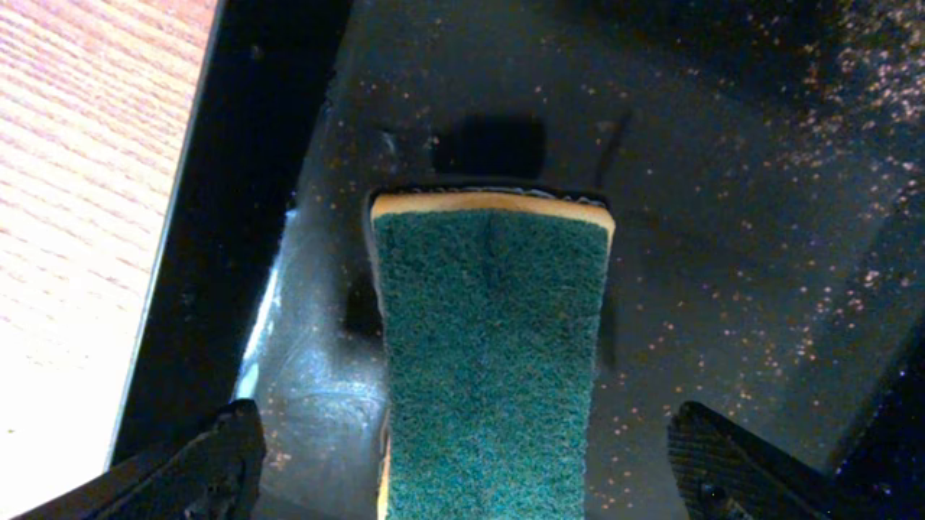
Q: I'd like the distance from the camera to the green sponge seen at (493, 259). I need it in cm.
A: 9.9
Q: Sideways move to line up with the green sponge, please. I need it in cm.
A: 0.7 right
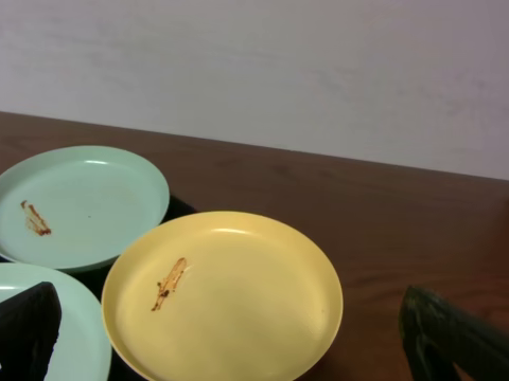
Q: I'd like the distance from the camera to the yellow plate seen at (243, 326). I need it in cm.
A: 26.7
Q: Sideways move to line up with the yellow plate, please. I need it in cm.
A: 1.4 right
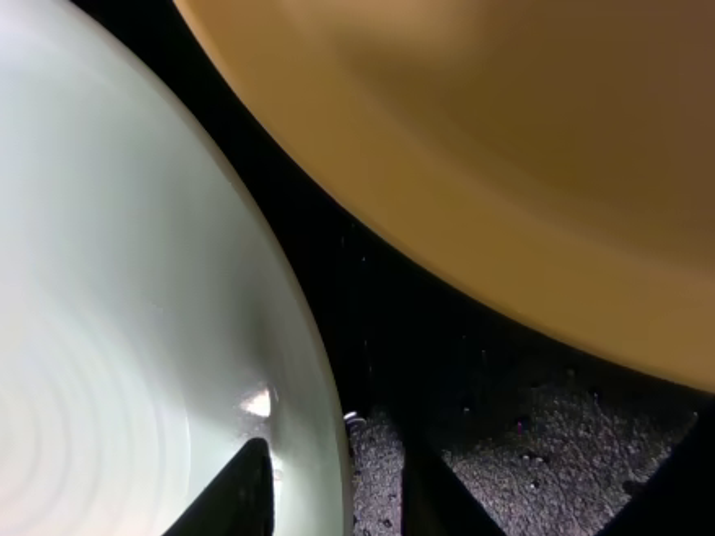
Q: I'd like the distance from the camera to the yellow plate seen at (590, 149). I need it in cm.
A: 7.3
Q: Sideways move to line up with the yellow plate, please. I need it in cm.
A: 3.6 right
